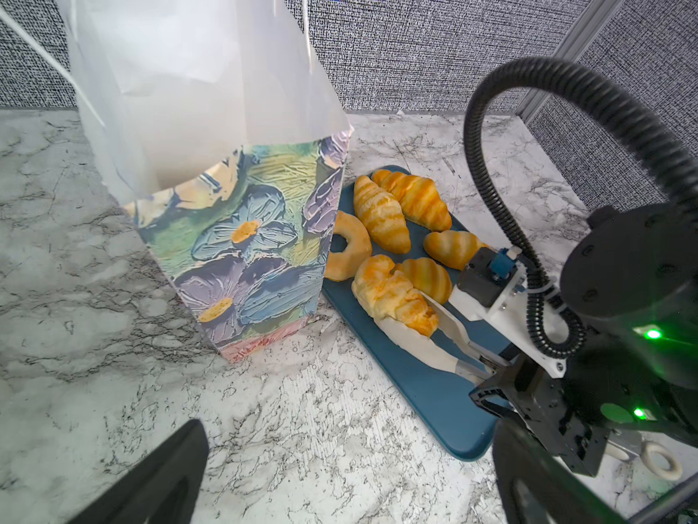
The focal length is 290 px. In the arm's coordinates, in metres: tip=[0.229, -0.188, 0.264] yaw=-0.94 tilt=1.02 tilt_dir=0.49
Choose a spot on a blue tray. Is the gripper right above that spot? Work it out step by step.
Blue tray: at (436, 405)
Spot straight below the gripper: (289, 448)
Gap right in the image ≈ 0.174 m
Gap up in the image ≈ 0.044 m
Image right, in the arm's axes = (cos(yaw), sin(yaw)) = (cos(-0.94), sin(-0.94)) = (0.590, -0.808)
Image up, in the arm's axes = (-sin(yaw), cos(yaw)) = (0.808, 0.590)
Move = gap right × image right + gap up × image up = 0.174 × (0.590, -0.808) + 0.044 × (0.808, 0.590) = (0.138, -0.115) m
Target = tip + move = (0.229, -0.188) + (0.138, -0.115) = (0.367, -0.303) m
Length of the move = √(0.138² + (-0.115)²) = 0.180 m
Lined up (within 0.02 m)? 0.180 ≥ 0.02, so no
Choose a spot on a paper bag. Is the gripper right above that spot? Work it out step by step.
Paper bag: at (251, 255)
Spot straight below the gripper: (289, 448)
Gap right in the image ≈ -0.046 m
Gap up in the image ≈ 0.098 m
Image right, in the arm's axes = (cos(yaw), sin(yaw)) = (cos(-0.94), sin(-0.94)) = (0.590, -0.808)
Image up, in the arm's axes = (-sin(yaw), cos(yaw)) = (0.808, 0.590)
Move = gap right × image right + gap up × image up = -0.046 × (0.590, -0.808) + 0.098 × (0.808, 0.590) = (0.052, 0.095) m
Target = tip + move = (0.229, -0.188) + (0.052, 0.095) = (0.281, -0.093) m
Length of the move = √(0.052² + 0.095²) = 0.108 m
Lined up (within 0.02 m)? 0.108 ≥ 0.02, so no
